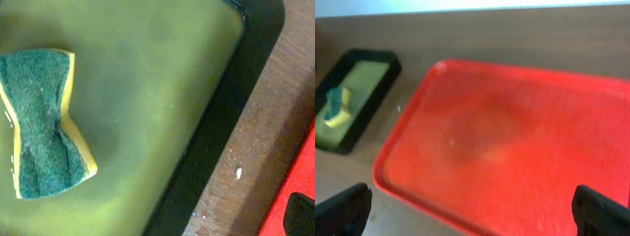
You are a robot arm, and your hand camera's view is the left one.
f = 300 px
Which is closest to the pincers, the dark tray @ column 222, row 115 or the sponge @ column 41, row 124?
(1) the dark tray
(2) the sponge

2

